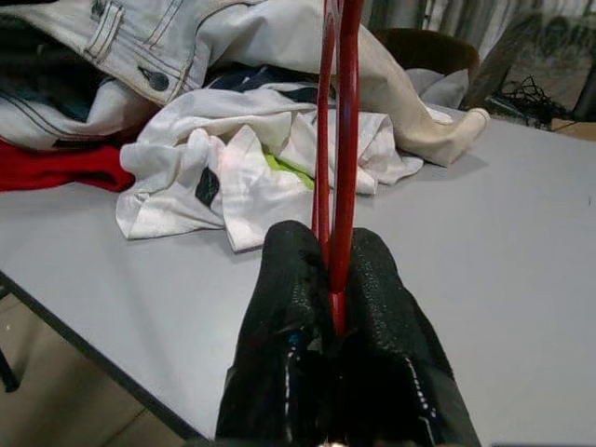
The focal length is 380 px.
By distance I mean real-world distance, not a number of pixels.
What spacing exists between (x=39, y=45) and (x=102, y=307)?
232 mm

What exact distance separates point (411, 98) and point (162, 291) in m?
0.318

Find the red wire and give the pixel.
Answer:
[339, 140]

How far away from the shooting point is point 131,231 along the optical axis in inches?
10.68

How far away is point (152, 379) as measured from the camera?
18.3 centimetres

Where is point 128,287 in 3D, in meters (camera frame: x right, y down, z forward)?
(-0.103, 0.042, 0.232)

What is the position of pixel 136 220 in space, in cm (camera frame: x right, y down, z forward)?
(-11.8, 0.1, 27.8)

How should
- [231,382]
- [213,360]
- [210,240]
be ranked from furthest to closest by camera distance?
[210,240], [213,360], [231,382]

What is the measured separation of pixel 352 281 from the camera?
0.070 meters

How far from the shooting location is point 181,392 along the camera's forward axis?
0.178 m

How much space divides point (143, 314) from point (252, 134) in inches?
6.92

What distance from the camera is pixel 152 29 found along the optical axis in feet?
1.057

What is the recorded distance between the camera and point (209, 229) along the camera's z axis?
0.942 feet

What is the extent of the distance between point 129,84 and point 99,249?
0.147 m

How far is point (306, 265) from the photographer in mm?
70

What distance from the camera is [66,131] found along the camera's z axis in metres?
0.315

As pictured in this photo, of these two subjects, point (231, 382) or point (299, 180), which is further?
point (299, 180)

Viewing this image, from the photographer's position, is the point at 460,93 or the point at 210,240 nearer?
the point at 210,240
